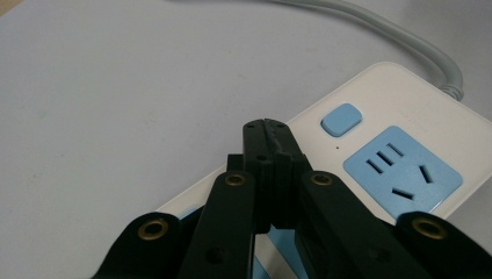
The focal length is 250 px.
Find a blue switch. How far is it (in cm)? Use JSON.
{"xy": [342, 119], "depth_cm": 11.1}
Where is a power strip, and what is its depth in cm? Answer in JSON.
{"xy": [386, 134], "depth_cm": 10.6}
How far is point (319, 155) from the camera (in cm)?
10.4
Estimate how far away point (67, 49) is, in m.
0.202
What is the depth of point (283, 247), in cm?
8.3
